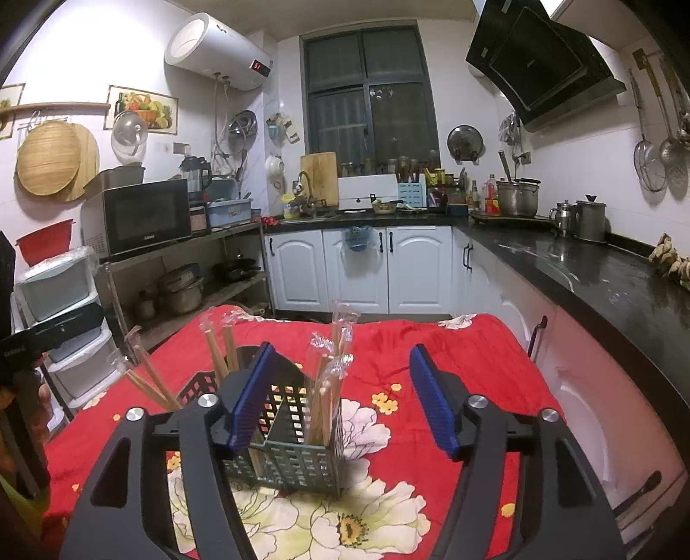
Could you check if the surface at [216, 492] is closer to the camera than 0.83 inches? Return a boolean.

false

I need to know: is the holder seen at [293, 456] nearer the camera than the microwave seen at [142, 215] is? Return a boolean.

true

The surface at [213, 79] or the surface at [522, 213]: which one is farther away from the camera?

the surface at [213, 79]

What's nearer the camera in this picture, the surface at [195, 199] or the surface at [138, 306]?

the surface at [138, 306]

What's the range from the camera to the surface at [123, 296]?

roughly 41.2 inches

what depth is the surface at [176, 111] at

roughly 48.4 inches

